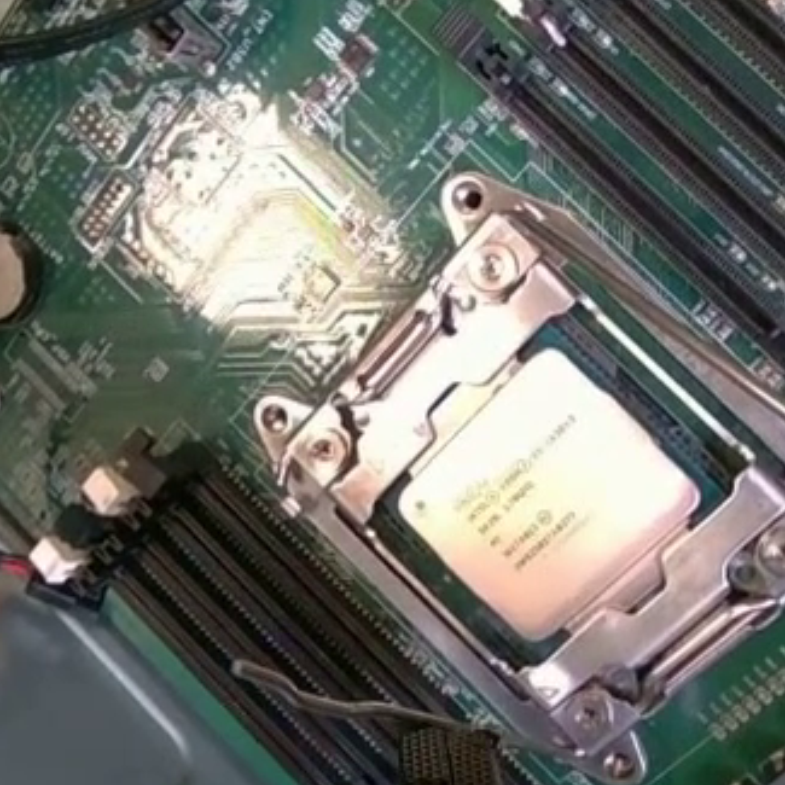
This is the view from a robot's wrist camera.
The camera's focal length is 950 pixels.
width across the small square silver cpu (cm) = 4
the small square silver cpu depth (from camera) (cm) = 17
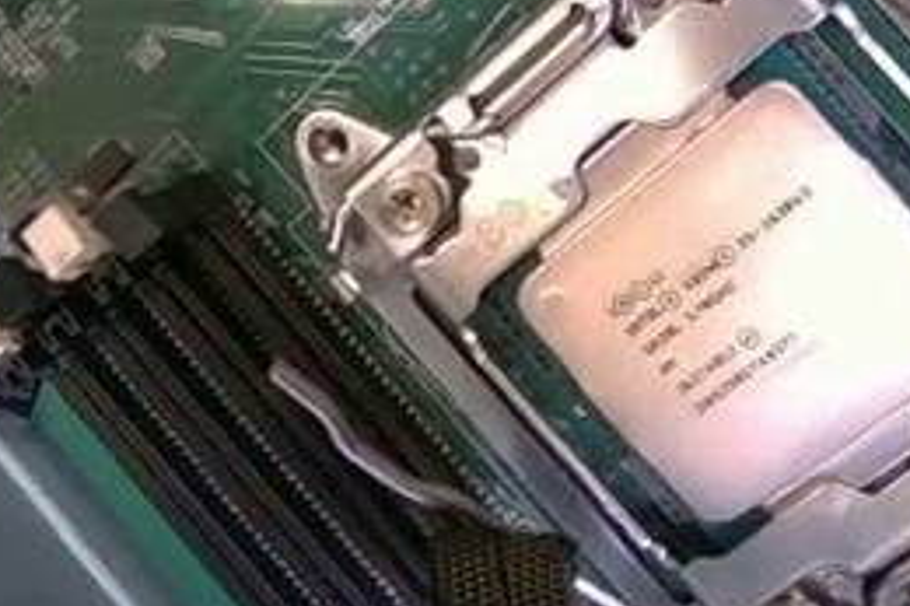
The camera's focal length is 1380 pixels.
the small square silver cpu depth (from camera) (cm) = 16
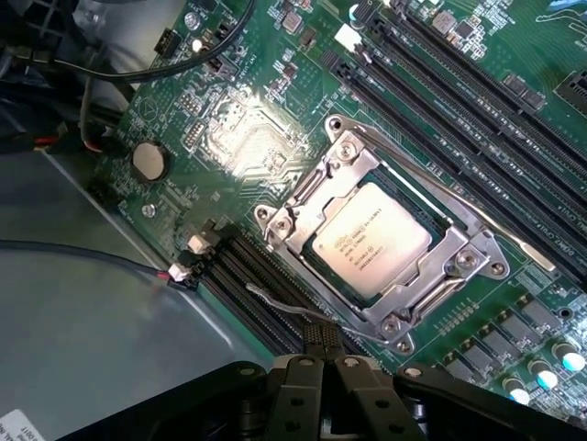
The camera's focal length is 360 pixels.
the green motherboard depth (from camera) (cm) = 18
